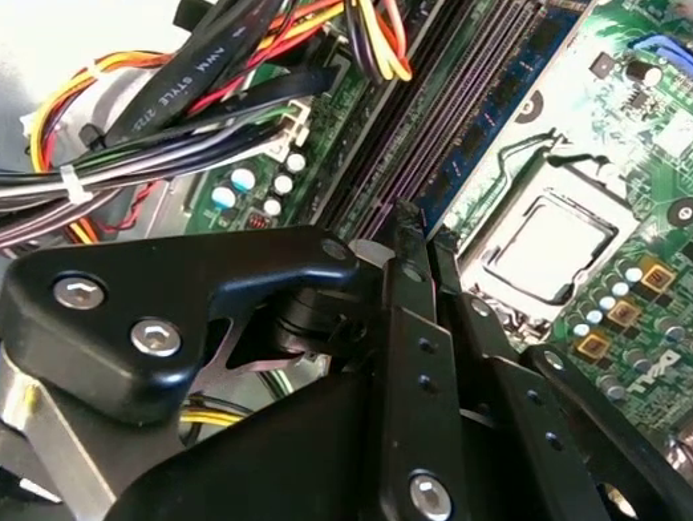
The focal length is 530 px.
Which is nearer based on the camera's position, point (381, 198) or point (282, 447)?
point (282, 447)

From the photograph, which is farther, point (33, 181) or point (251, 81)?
point (251, 81)

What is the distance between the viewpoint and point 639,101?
16.7 cm

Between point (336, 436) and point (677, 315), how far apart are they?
0.19m

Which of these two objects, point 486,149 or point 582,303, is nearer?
point 486,149

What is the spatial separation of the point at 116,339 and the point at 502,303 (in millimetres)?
160

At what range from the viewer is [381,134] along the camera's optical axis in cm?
17.1

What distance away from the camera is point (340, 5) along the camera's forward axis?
120 millimetres

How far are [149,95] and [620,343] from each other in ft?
0.65

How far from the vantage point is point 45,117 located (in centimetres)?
16.8

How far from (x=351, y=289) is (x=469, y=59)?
90mm

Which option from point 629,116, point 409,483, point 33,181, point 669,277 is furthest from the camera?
point 669,277

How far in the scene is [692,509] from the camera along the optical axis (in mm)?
82

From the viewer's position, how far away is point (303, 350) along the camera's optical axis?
110mm

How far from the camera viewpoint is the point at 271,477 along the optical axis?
6.4 centimetres

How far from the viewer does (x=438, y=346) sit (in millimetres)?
95

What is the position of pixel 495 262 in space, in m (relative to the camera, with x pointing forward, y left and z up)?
(0.192, -0.055, -0.001)

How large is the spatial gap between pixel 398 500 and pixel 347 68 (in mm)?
120

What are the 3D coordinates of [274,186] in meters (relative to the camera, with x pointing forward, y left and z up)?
(0.176, 0.024, 0.024)

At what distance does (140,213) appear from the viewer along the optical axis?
0.646ft

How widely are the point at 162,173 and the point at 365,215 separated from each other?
0.260 ft

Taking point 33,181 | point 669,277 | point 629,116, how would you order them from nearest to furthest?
point 33,181 → point 629,116 → point 669,277

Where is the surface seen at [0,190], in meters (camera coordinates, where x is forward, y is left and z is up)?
(0.113, 0.072, 0.014)
